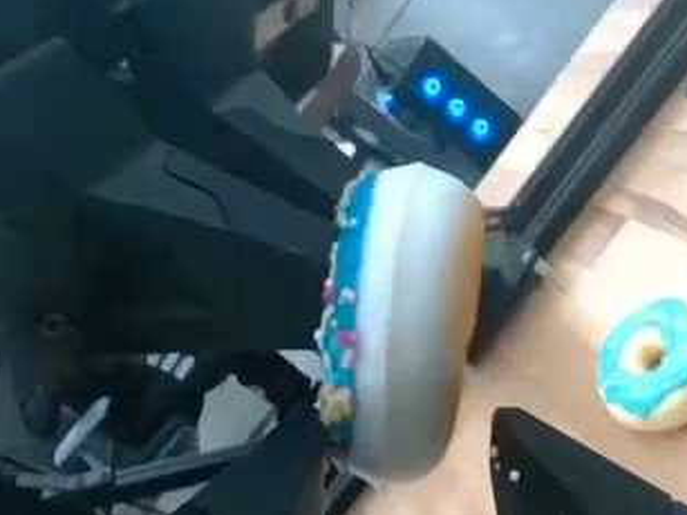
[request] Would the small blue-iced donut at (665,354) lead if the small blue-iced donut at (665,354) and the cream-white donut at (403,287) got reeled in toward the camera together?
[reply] no
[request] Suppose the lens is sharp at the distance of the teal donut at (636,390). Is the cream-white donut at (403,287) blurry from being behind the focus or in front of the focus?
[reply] in front of the focus
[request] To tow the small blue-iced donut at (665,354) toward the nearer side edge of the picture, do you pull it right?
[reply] yes
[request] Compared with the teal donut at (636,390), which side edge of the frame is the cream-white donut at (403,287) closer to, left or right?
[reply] left
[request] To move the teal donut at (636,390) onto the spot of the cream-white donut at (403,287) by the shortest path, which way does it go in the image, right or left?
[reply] left
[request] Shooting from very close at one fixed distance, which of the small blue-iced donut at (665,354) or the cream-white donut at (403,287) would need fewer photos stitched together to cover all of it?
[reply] the cream-white donut
